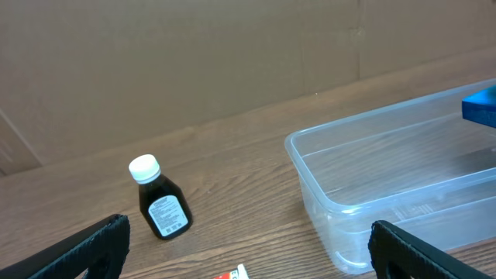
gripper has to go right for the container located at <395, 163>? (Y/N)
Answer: Y
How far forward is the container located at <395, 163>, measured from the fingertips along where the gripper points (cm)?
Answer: 22.7
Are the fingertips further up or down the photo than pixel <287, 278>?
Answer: up
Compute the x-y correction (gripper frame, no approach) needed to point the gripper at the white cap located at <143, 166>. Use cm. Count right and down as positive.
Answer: [-11.6, 7.5]
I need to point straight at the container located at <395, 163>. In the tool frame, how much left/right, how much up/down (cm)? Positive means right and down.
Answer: [20.3, 11.0]
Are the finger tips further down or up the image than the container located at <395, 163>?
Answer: down
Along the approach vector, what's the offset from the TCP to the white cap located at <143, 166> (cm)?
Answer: 16.4
